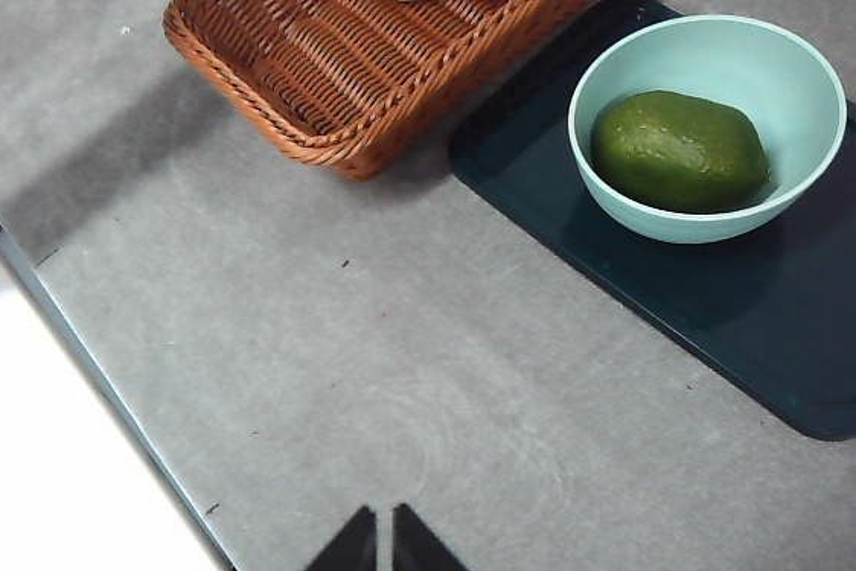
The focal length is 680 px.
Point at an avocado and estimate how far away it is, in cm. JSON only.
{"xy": [677, 149], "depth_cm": 32.2}
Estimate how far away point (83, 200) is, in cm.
47.4
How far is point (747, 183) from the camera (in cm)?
32.2
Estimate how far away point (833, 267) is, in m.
0.334
